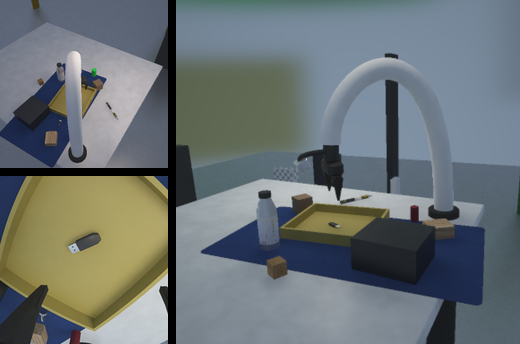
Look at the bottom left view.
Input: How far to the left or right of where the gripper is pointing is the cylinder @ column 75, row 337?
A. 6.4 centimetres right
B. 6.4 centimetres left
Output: B
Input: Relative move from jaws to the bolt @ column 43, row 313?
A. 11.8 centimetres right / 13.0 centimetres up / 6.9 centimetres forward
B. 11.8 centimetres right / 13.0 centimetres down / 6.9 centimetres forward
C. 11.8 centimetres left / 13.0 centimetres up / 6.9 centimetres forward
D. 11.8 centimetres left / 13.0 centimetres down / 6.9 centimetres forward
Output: D
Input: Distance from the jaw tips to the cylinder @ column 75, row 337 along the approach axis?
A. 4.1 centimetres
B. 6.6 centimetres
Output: B
